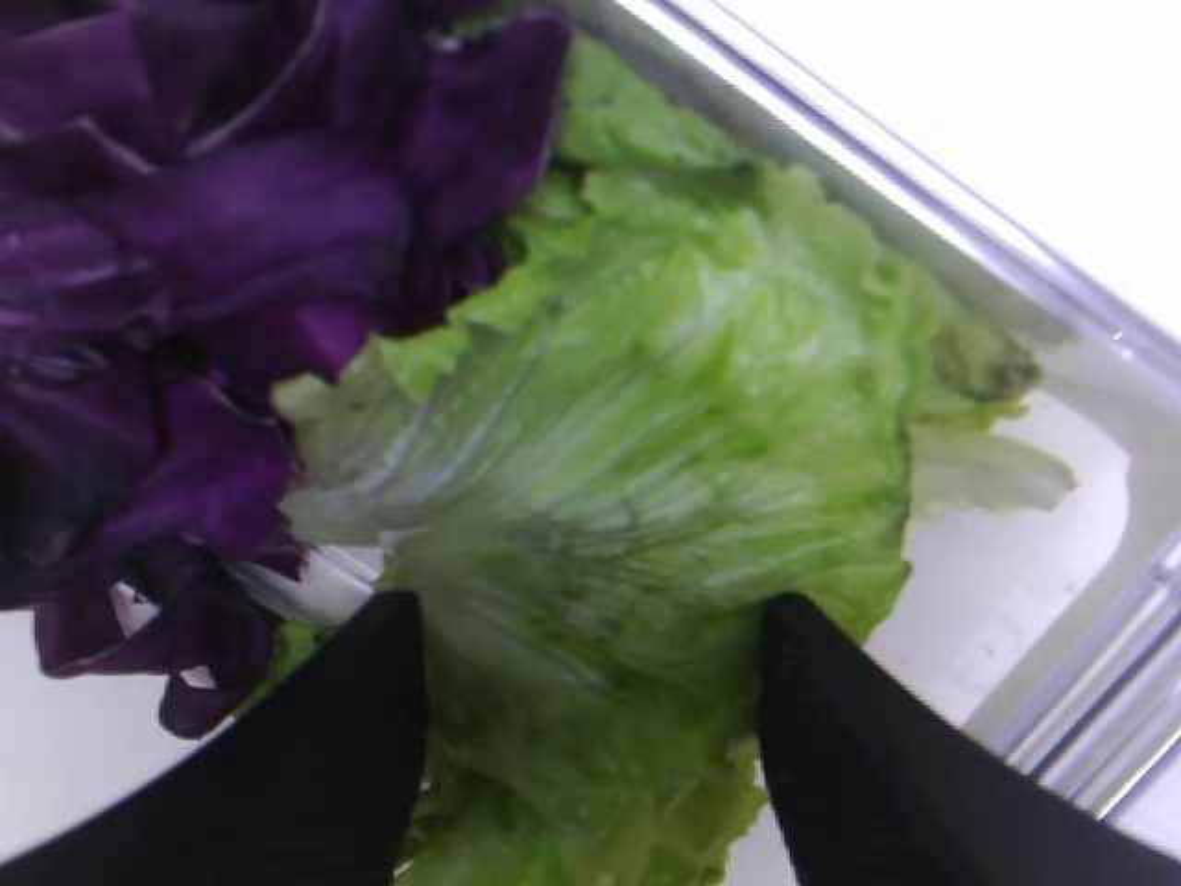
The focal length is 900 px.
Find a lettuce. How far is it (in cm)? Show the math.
Position in the image: (685, 460)
Opposite edges: (434, 716), (860, 221)
Apparent span = √((860 - 434)² + (716 - 221)²) = 653 px
Physical span ≈ 8.5 cm
Distance = focal length · physical span / apparent span = 900 · 8.5 / 653 = 11.7 cm
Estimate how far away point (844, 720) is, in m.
0.086
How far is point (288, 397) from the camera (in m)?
0.109
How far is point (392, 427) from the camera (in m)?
0.113
